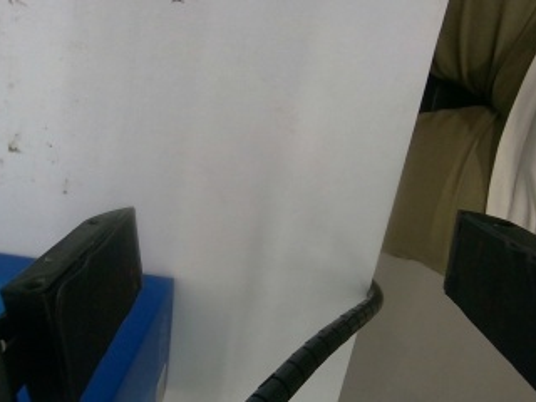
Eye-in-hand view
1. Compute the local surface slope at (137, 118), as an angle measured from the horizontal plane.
0°
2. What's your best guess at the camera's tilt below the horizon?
76°
